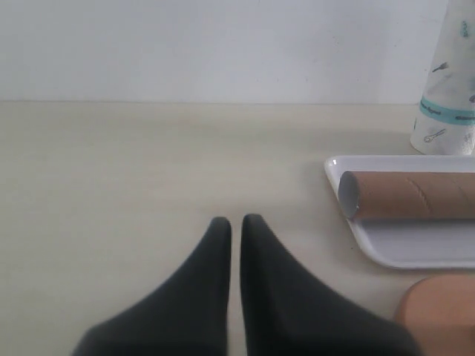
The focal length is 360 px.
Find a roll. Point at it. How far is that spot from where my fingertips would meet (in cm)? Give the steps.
Where the fingertips would meet: at (241, 258), depth ≈ 12.0 cm
Roll: at (368, 194), depth ≈ 37.6 cm
Ahead = object depth − fingertip depth = 37.6 − 12.0 = 25.6 cm
Right of the fingertips ≈ 13.4 cm
Down from the fingertips ≈ 0.2 cm
Total distance = √(ahead² + right² + down²) = √(25.6² + 13.4² + 0.2²) = 28.9 cm
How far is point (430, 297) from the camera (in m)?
0.308
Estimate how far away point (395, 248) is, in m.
0.376
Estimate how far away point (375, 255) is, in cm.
36.2
